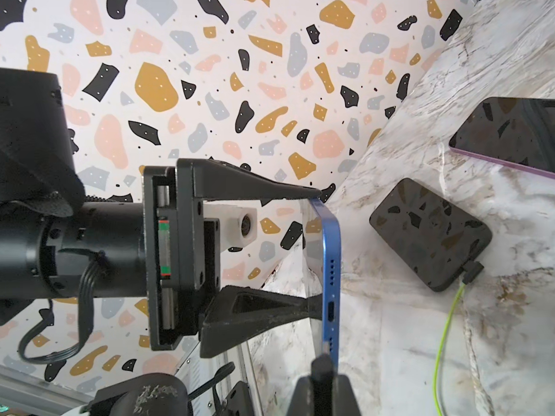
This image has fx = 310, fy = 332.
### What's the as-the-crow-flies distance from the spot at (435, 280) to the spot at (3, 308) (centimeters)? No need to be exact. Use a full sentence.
The spot at (435, 280) and the spot at (3, 308) sit about 31 centimetres from each other.

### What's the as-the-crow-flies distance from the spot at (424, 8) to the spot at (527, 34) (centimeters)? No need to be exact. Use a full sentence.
The spot at (424, 8) and the spot at (527, 34) sit about 26 centimetres from each other.

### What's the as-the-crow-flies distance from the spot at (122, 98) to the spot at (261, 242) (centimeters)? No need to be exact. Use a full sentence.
The spot at (122, 98) and the spot at (261, 242) sit about 31 centimetres from each other.

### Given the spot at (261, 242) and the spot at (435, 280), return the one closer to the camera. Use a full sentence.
Weighing the spot at (261, 242) against the spot at (435, 280) for camera distance, the nearer is the spot at (435, 280).

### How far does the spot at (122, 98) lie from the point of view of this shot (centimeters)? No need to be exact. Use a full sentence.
Seen from the camera, the spot at (122, 98) lies at a depth of 51 centimetres.

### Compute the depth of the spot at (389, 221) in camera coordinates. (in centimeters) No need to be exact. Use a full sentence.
The depth of the spot at (389, 221) is 35 centimetres.

